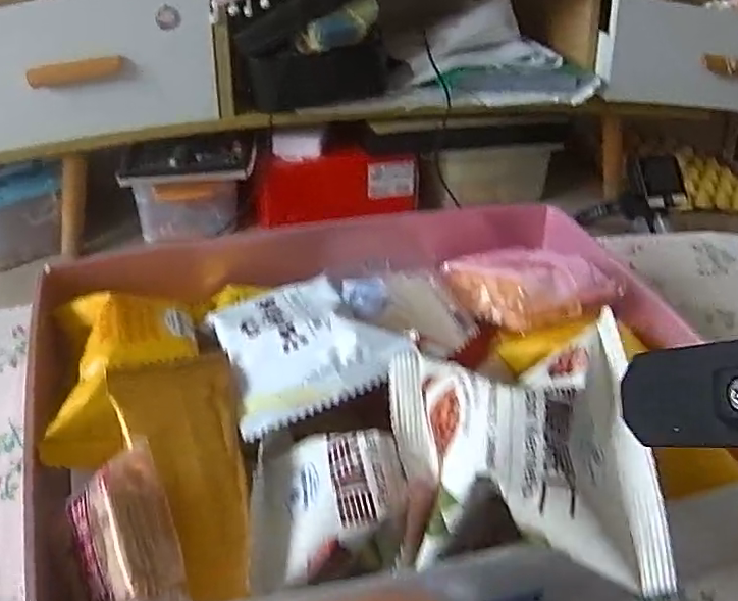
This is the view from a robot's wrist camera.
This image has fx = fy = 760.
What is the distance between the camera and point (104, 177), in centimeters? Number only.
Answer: 106.1
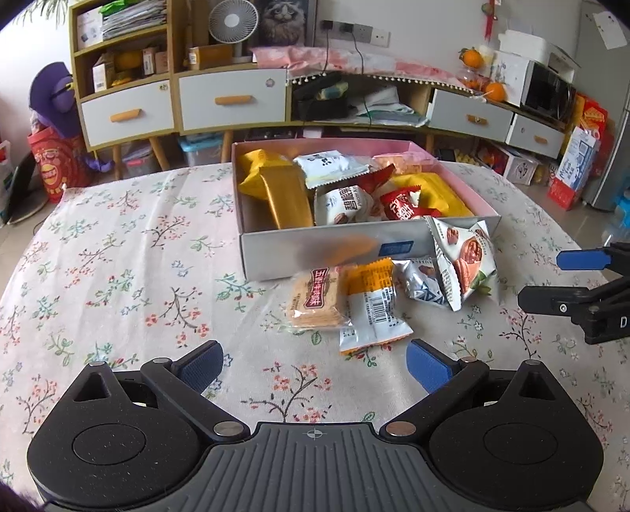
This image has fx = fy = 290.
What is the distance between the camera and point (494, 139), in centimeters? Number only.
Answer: 107.6
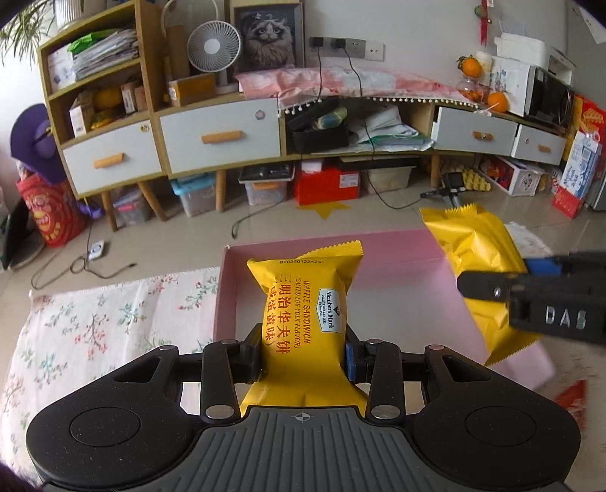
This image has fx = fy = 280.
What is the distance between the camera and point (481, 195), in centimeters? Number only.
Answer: 109.0
